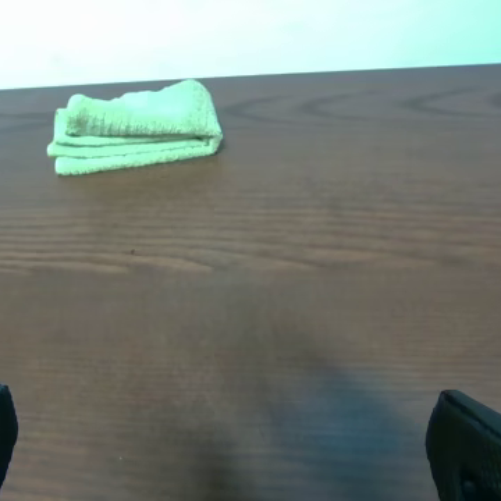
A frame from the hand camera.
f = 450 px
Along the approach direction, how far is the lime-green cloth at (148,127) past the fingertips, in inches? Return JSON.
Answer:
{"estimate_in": 14.0}
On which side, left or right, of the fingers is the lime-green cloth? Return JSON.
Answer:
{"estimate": "left"}
